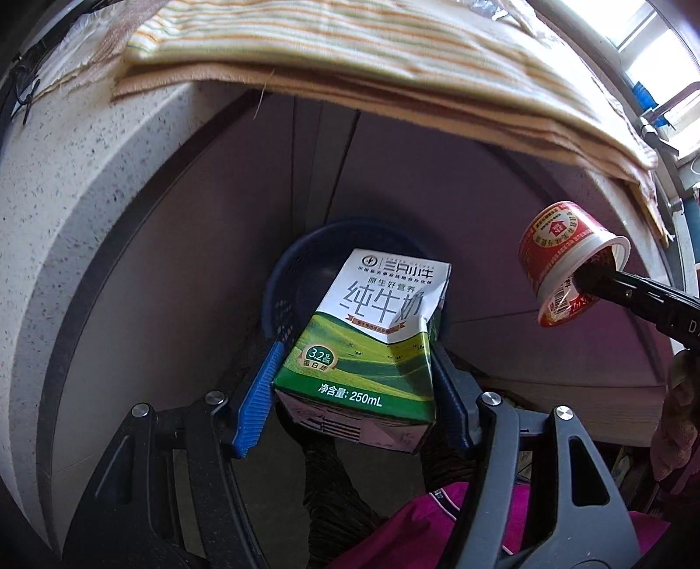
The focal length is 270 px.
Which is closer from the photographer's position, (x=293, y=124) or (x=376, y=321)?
(x=376, y=321)

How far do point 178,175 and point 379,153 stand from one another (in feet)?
0.734

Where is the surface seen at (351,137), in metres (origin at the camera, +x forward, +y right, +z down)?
(0.288, 0.001, -0.164)

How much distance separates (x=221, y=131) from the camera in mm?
150

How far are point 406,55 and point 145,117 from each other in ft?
0.440

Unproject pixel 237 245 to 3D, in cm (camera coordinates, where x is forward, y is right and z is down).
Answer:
(30.6, -13.7, -3.8)

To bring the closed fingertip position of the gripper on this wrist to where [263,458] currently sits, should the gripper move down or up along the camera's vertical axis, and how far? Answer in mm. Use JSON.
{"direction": "down", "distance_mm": 569}

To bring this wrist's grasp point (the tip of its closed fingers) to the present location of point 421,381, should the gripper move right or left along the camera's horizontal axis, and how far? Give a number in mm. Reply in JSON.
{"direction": "right", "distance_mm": 25}

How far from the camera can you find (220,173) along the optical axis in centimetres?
18.6

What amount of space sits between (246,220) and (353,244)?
5.53 inches

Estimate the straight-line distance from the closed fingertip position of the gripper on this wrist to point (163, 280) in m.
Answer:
0.173

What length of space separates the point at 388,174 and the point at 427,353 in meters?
0.267

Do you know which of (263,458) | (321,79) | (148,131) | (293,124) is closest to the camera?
(148,131)

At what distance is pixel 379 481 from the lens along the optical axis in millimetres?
782

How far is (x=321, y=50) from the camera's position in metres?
0.096

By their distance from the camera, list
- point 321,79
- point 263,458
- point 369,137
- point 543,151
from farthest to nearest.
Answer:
point 263,458, point 369,137, point 543,151, point 321,79

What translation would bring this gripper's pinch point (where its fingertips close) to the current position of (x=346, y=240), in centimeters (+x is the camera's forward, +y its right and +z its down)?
(21.7, -0.5, -8.2)

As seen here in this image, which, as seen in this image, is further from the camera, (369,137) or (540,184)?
(369,137)

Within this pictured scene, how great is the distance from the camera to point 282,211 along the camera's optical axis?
38.5 centimetres

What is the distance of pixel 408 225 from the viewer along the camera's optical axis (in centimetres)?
38.7

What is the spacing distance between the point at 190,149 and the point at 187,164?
11 millimetres

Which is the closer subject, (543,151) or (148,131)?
(148,131)

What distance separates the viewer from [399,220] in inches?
15.24

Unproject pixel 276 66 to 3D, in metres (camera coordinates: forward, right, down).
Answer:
(0.096, -0.035, -0.101)

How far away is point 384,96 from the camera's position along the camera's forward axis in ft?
0.392

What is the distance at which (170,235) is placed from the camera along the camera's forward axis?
0.169 m

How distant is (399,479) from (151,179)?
111.0 cm
